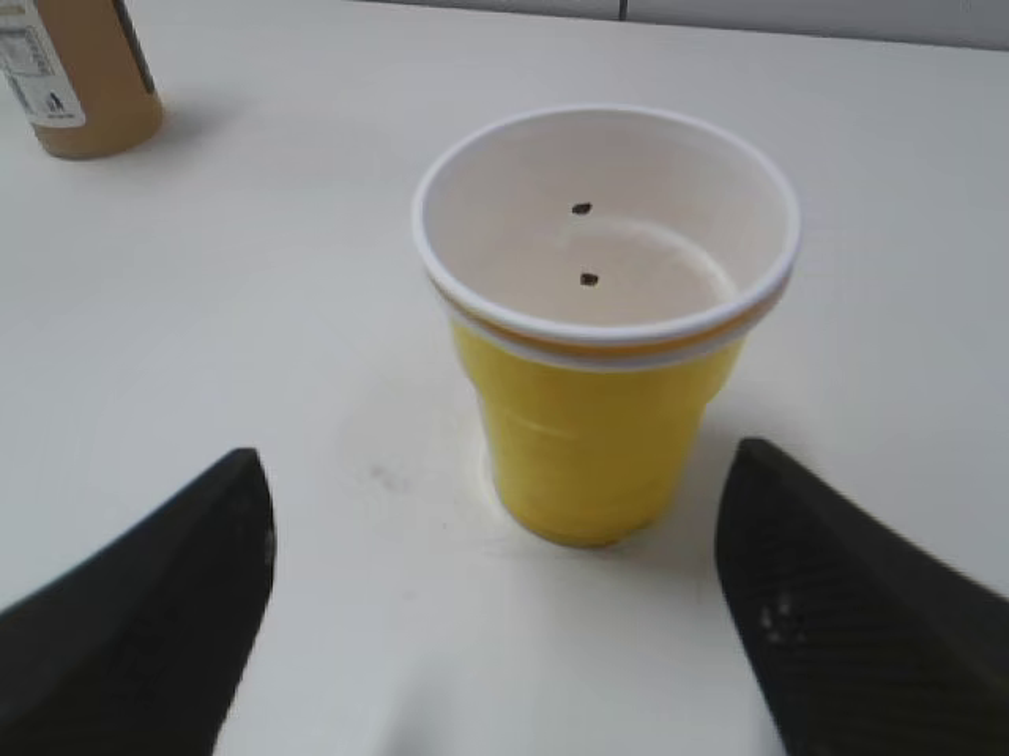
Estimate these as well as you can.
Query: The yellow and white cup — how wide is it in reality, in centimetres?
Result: 6.3 cm
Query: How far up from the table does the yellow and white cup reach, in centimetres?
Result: 8.3 cm
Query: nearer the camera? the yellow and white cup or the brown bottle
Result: The yellow and white cup
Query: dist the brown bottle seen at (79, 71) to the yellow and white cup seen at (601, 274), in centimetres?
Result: 22.8 cm
